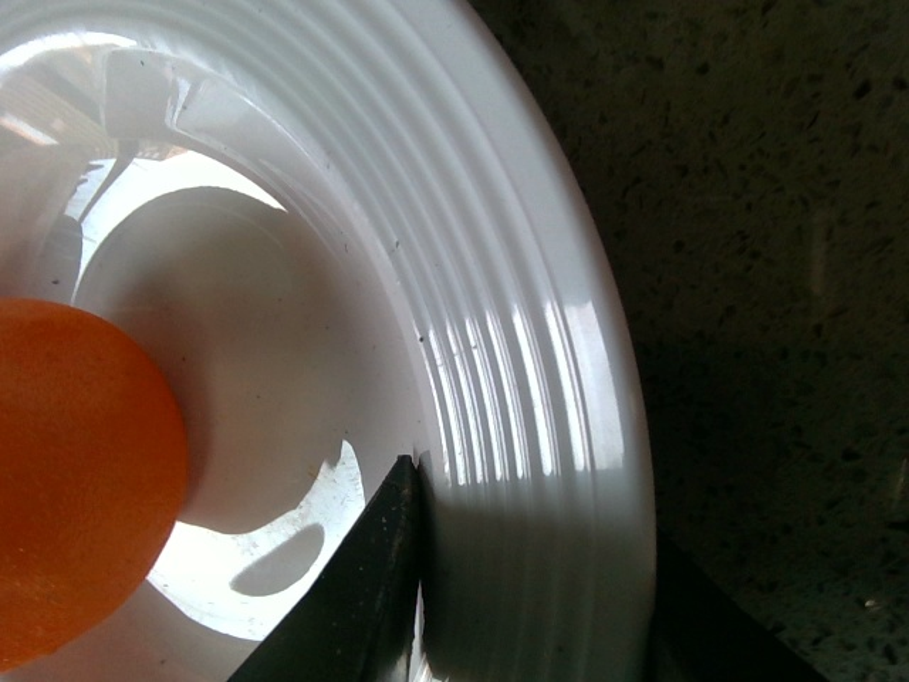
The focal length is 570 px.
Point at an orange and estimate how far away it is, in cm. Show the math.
Location: (93, 436)
Opposite edges: (93, 316), (93, 624)
Span in pixels = 624 - 316 = 308 px
True span ≈ 6.1 cm
Depth = focal length · true span / span in pixels = 570 · 6.1 / 308 = 11.3 cm
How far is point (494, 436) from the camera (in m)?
0.075
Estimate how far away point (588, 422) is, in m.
0.067
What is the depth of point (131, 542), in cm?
10.9
